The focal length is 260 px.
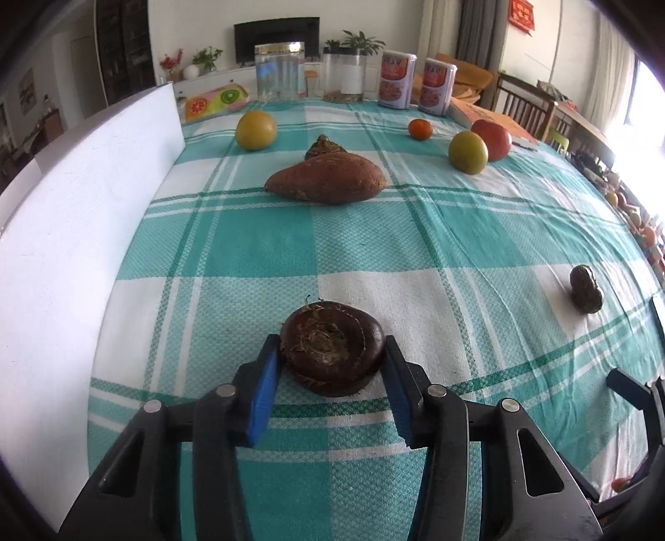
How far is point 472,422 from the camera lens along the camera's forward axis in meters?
0.064

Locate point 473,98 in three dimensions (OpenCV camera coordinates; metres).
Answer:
(0.983, -1.207, 1.237)

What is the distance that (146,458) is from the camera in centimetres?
4.2

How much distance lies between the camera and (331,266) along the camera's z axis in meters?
0.159

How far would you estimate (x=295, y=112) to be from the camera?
1.164ft

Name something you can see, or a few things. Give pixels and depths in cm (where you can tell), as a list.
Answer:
- red apple (492,139): 26.2 cm
- yellow-green round fruit (255,129): 23.7 cm
- green round fruit (468,152): 23.3 cm
- desk (457,257): 16.8 cm
- white foam board (83,200)
- reddish-brown sweet potato (328,183): 17.8 cm

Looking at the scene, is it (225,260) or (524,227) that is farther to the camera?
(524,227)

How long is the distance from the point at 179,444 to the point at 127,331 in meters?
0.100

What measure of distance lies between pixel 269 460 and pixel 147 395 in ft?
0.243

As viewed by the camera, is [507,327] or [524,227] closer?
[507,327]

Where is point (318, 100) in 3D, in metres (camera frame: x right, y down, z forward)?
(-0.021, -0.332, 0.407)

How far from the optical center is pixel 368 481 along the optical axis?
84 mm

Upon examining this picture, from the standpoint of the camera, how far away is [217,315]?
0.443ft

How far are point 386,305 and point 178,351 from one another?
0.120m

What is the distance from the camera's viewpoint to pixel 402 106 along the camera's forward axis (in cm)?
39.6

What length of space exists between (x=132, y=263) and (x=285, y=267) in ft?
0.411

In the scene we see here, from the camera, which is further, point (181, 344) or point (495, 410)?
point (181, 344)

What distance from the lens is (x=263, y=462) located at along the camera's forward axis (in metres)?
0.090
